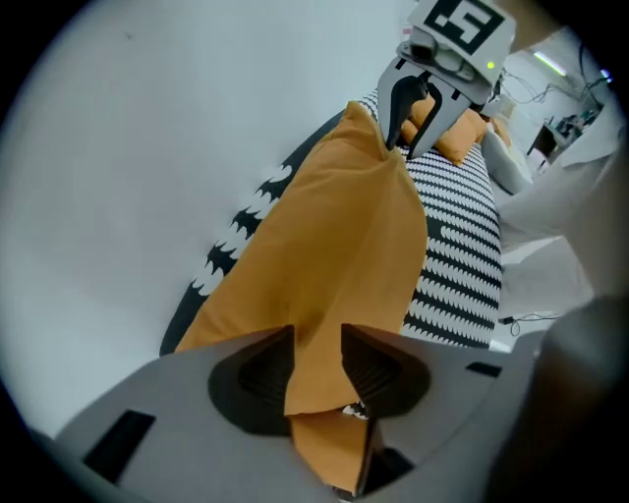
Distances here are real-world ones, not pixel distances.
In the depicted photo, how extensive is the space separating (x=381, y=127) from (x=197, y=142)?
0.237m

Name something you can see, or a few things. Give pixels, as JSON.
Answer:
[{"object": "orange cushion", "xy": [334, 246]}]

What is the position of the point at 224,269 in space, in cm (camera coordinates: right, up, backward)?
(-13.3, -2.6, -19.8)

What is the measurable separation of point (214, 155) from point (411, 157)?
26.2cm

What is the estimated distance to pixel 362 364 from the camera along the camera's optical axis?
0.070 meters

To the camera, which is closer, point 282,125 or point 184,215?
point 184,215

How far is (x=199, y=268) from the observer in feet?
0.643

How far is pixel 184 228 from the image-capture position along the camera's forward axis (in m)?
0.159

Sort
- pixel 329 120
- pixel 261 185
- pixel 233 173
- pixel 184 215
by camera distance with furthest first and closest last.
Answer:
pixel 329 120, pixel 261 185, pixel 233 173, pixel 184 215

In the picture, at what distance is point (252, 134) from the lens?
183 mm

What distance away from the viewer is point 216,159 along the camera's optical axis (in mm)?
161

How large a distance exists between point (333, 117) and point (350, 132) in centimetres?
21.7

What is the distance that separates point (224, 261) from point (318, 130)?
0.350m

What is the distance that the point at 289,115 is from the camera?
21.8 cm

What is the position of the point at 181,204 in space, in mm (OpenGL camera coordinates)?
(-169, 60, -146)

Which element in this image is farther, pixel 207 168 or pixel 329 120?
pixel 329 120

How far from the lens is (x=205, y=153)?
14.6 centimetres

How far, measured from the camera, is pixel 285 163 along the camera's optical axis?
257 millimetres
